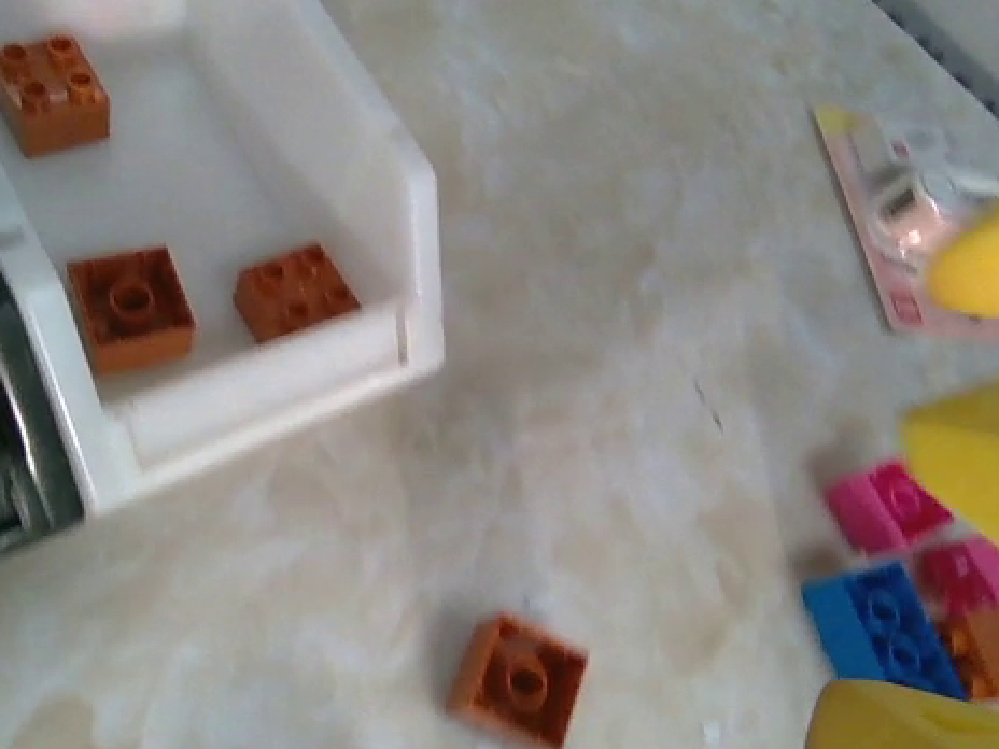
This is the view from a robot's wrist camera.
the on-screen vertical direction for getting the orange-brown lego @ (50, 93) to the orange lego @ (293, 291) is down
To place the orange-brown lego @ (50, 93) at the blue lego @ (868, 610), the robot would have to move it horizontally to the right in the image.
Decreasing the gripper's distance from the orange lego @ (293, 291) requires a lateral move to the left.
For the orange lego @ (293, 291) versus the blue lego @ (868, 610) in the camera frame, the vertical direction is up.
